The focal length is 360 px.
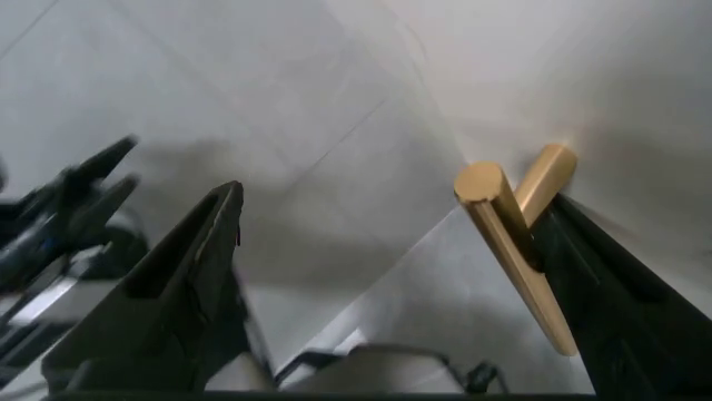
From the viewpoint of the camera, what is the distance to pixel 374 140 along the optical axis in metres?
0.689

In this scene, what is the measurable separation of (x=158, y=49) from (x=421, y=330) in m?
0.735

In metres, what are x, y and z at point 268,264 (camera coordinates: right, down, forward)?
(-0.182, 0.138, 0.768)

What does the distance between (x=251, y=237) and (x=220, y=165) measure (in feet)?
0.576

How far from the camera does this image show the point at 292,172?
656 millimetres

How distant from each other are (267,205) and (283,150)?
11.8cm

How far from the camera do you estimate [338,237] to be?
0.792 metres

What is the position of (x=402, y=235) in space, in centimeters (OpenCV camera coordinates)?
(11.5, 8.6, 86.5)

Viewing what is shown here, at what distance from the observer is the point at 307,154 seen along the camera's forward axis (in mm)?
647

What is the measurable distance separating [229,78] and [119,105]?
15.7cm

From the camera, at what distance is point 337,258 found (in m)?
0.831

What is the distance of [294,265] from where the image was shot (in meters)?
0.795

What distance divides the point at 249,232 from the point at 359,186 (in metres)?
0.235

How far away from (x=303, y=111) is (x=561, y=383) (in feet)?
2.119

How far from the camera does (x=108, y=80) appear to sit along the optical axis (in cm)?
48.6

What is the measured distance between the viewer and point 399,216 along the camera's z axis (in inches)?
32.55

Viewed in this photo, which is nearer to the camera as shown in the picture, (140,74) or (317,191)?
(140,74)

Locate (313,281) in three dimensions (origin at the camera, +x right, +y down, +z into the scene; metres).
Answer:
(-0.096, 0.191, 0.846)

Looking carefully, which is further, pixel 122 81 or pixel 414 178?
pixel 414 178

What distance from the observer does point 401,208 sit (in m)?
0.815
